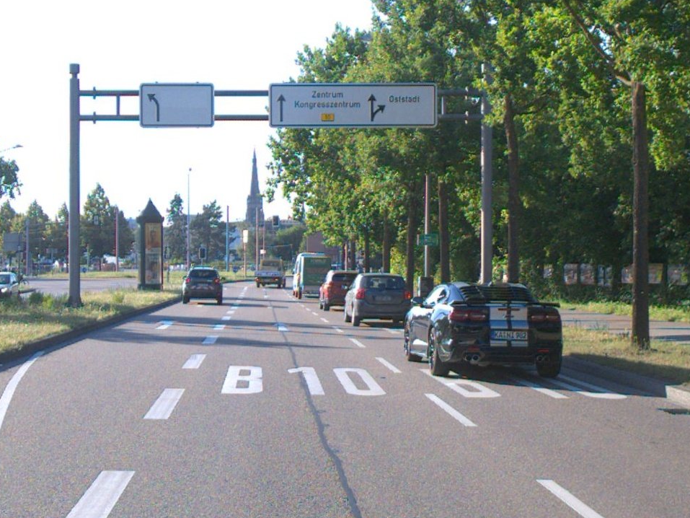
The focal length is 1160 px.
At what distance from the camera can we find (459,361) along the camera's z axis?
1640 centimetres

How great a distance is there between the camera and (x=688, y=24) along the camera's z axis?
18.9 m

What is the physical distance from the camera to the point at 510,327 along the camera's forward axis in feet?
52.1

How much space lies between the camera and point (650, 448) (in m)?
10.2

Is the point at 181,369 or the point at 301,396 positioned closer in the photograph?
the point at 301,396

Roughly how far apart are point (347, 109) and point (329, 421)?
24.0m

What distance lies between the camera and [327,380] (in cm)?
1570

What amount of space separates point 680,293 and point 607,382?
28.1m

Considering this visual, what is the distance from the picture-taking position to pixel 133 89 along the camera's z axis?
112 feet

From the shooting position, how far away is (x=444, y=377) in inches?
651

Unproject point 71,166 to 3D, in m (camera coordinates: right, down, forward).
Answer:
(-8.13, -2.61, 34.21)

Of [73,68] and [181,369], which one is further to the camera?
[73,68]

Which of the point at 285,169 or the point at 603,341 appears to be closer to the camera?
the point at 603,341

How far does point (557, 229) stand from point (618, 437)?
128 feet

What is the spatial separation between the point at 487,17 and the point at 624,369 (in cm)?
1515

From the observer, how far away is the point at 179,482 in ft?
27.0

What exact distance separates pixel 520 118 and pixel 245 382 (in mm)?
19145

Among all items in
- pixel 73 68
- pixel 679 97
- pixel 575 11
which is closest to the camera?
pixel 679 97

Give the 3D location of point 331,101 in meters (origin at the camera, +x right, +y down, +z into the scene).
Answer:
(-0.42, -4.47, 34.72)

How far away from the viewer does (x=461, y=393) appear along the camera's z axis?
47.3ft

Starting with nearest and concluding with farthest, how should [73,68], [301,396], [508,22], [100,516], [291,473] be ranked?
[100,516]
[291,473]
[301,396]
[508,22]
[73,68]

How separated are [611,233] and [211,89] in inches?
717

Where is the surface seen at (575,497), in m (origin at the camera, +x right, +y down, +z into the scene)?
(1.56, 1.55, 8.03)
